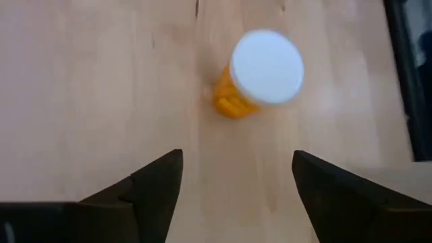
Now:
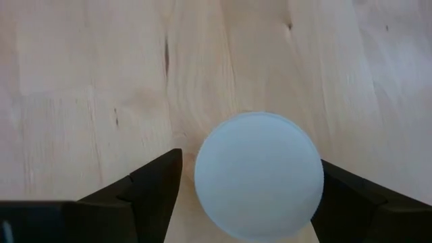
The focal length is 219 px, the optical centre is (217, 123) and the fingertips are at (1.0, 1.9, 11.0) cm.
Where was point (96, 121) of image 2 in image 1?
[136, 39]
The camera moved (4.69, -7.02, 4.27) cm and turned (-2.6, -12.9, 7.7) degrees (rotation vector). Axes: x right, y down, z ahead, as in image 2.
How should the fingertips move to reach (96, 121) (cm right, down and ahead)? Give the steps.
In image 1: (136, 39)
Lens distortion: small
Without the rotation = (136, 39) rotated by (2.6, 12.9, -7.7) degrees = (177, 41)
Parallax in x = 177 − 96 = 81 px
Pixels from centre = 177 − 217 = -40 px
Depth = (focal length × move right − pixels from centre × move ahead) ÷ parallax = (219 × 4.69 − (-40) × 4.27) ÷ 81 = (1027.11 − (-170.8)) ÷ 81 = 1197.91 ÷ 81 = 14.8 cm
Right of the camera = (x − centre x) × depth ÷ focal length = (96 − 217) × 14.8 ÷ 219 = -8.2 cm
Down from the camera = (y − centre y) × depth ÷ focal length = (121 − 123) × 14.8 ÷ 219 = -0.1 cm
Offset = (right, down, depth) − fingertips = (-8.2, -0.1, 14.8) − (1.0, 1.9, 11.0) = (-9.2, -2.0, 3.8) cm
Between the fingers? no
